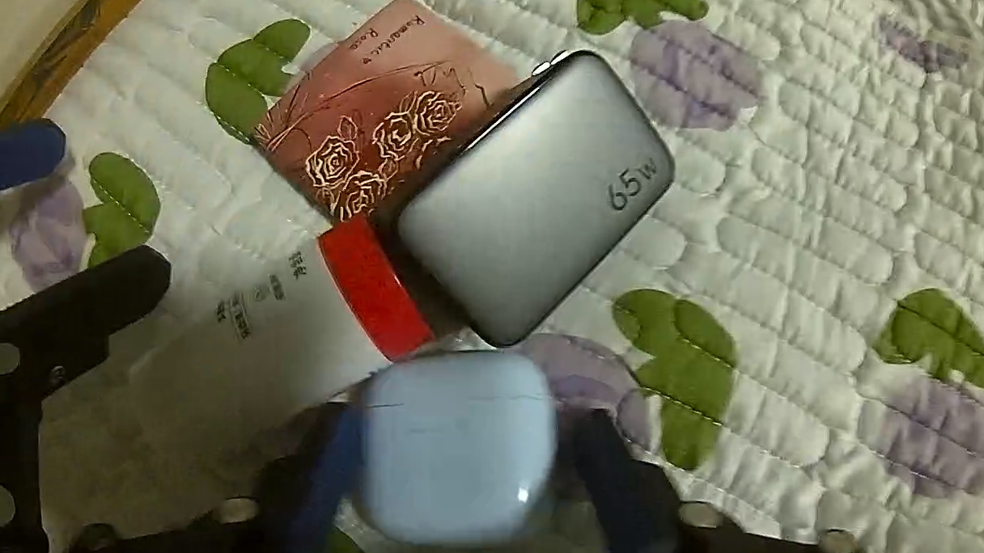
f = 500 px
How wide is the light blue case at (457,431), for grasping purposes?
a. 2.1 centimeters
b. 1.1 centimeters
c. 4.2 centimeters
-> c.
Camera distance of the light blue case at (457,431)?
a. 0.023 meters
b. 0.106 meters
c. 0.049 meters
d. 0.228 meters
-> b.
